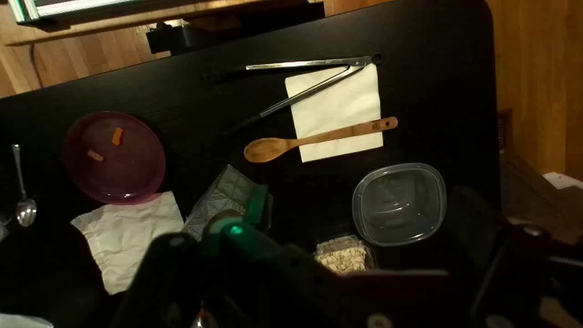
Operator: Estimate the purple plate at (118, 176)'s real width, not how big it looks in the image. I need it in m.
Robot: 0.188 m
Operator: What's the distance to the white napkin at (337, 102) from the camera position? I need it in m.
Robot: 0.636 m
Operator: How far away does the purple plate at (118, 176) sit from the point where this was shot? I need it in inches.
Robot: 25.9 in
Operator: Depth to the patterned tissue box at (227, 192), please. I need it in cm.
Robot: 55.9 cm
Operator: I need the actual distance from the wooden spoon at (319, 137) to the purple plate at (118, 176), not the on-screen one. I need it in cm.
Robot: 40.2 cm
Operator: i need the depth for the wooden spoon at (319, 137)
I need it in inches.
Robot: 25.8 in
